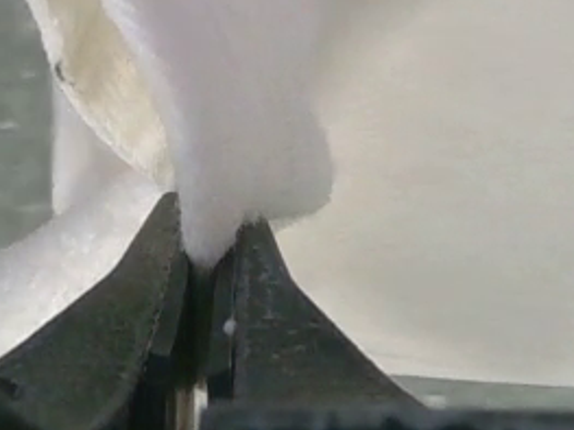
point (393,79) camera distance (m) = 0.29
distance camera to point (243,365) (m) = 0.08
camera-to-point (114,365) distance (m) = 0.08
